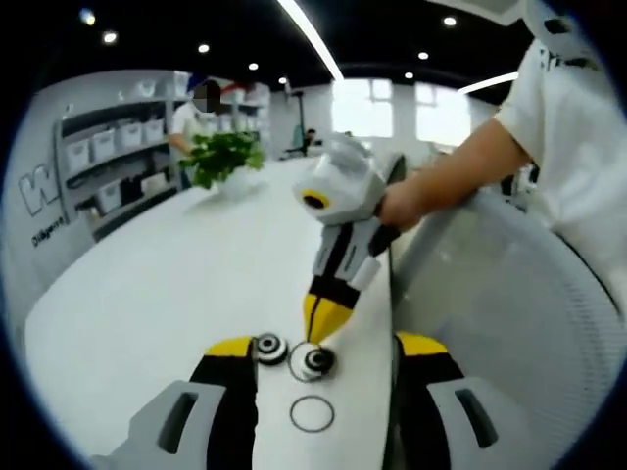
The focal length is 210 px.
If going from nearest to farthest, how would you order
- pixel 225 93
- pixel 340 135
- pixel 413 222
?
pixel 340 135 → pixel 413 222 → pixel 225 93

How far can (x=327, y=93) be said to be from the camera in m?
4.08

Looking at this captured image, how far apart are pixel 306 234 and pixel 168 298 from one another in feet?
1.10

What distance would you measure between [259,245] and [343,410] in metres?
0.38

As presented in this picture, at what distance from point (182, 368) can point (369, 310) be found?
0.893 feet

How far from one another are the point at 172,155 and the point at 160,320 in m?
2.35

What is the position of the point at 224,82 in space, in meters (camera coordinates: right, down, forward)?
(-1.763, -2.916, 2.720)

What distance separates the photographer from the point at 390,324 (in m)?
0.25

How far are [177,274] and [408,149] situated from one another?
5039mm

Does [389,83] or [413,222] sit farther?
[389,83]

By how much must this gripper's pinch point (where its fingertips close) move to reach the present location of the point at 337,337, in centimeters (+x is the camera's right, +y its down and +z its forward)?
(1.8, 6.4, 12.8)

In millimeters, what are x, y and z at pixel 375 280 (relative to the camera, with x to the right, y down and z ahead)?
(92, 67, 335)

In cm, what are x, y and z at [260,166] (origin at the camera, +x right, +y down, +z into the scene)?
(-25.7, -31.4, 82.5)

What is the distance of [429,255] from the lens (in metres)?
0.28

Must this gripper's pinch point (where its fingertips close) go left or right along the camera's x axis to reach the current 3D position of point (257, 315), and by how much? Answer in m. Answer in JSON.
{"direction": "left", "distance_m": 0.095}

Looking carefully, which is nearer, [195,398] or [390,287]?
[195,398]

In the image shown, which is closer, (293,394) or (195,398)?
(195,398)

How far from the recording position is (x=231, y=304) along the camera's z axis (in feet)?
0.98

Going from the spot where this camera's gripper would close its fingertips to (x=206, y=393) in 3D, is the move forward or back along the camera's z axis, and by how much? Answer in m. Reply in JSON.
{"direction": "back", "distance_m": 0.065}

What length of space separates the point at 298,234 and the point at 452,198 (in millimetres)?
347

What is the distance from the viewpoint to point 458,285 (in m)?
0.22

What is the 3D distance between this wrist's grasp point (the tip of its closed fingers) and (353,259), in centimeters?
8.4

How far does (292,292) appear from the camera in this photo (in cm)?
32.2

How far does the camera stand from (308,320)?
0.642 ft

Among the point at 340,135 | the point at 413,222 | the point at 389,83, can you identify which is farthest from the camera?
the point at 389,83

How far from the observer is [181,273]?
36.9 cm

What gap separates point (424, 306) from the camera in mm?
255
